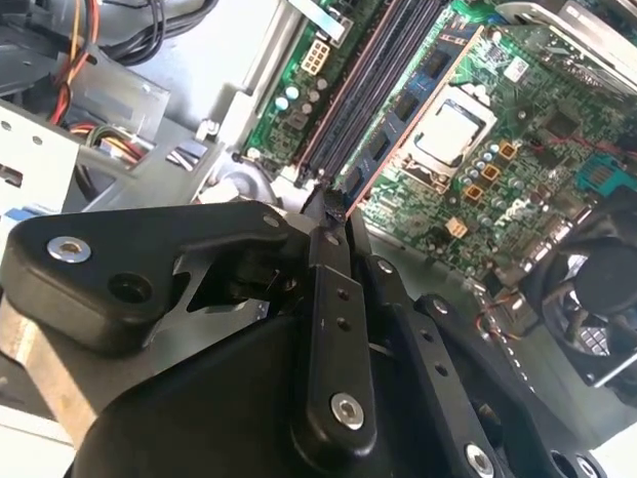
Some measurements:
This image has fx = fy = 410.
<question>Tell me whether the fan at (x=602, y=300) is closer to the camera than the spot at (x=383, y=183).
[a] Yes
[b] No</question>
<answer>a</answer>
<question>What distance separates the spot at (x=406, y=44) from the camera?
[a] 25.2 cm
[b] 11.9 cm
[c] 53.1 cm</question>
<answer>a</answer>
<question>In three-dimensional space, how far apart are the spot at (x=270, y=370) and the fan at (x=602, y=300)?
[a] 37.1 cm
[b] 23.2 cm</question>
<answer>b</answer>
<question>Which of these two is further from the camera: the spot at (x=270, y=370), the spot at (x=439, y=154)?
[a] the spot at (x=439, y=154)
[b] the spot at (x=270, y=370)</question>
<answer>a</answer>
<question>How distant is the spot at (x=406, y=44) from the spot at (x=383, y=183)?
[a] 9.6 cm
[b] 26.9 cm
[c] 5.7 cm
[d] 16.1 cm</question>
<answer>a</answer>
